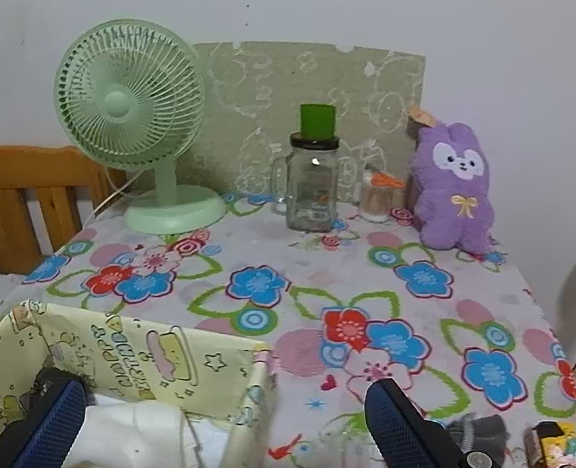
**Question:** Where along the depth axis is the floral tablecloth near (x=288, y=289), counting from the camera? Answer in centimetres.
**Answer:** It's 43.3 centimetres away.

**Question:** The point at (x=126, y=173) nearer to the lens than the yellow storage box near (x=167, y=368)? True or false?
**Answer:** False

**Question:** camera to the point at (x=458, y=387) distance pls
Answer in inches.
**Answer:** It's about 12.0 inches away.

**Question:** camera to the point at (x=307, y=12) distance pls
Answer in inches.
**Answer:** I'd say 21.7 inches.

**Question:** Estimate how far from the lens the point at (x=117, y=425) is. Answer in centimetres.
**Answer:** Approximately 19.8 centimetres.

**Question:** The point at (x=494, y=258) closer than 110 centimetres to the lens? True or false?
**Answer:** True

